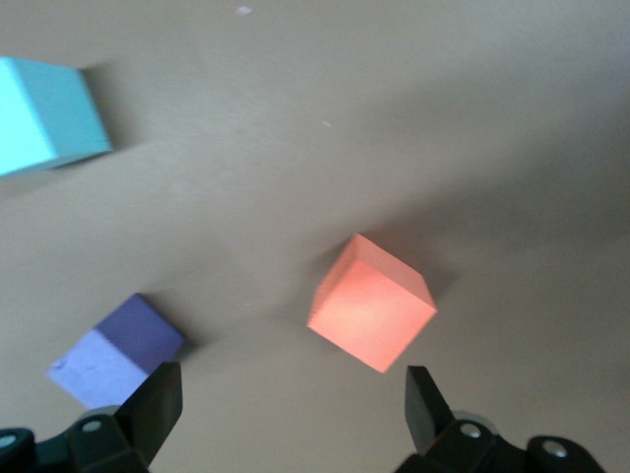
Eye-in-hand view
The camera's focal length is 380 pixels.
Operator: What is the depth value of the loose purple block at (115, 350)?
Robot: About 27.3 centimetres
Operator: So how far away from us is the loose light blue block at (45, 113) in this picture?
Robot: About 23.1 centimetres
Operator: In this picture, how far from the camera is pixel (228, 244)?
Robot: About 30.5 centimetres
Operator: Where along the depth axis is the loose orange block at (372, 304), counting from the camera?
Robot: About 24.8 centimetres
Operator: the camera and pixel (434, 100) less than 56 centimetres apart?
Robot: Yes
